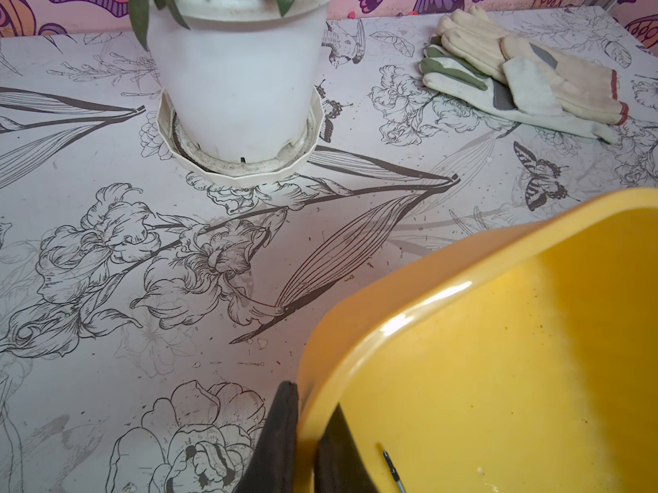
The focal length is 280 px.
**Question:** How far does the spot at (148,461) lie from the point of view of this shot?
[1] 7 inches
[2] 3 inches
[3] 4 inches
**Answer:** [1] 7 inches

**Question:** Distance of the spot at (36,259) from the lens?
[1] 8 inches
[2] 16 inches
**Answer:** [1] 8 inches

**Question:** In this image, is the spot at (498,388) over 10 inches away from the camera?
[1] No
[2] Yes
**Answer:** [1] No

**Question:** farther from camera: the spot at (145,26) or the spot at (195,316)?
[1] the spot at (145,26)
[2] the spot at (195,316)
**Answer:** [2] the spot at (195,316)

**Question:** the depth at the spot at (292,301)?
[1] 6 inches
[2] 9 inches
[3] 13 inches
[4] 4 inches
**Answer:** [2] 9 inches

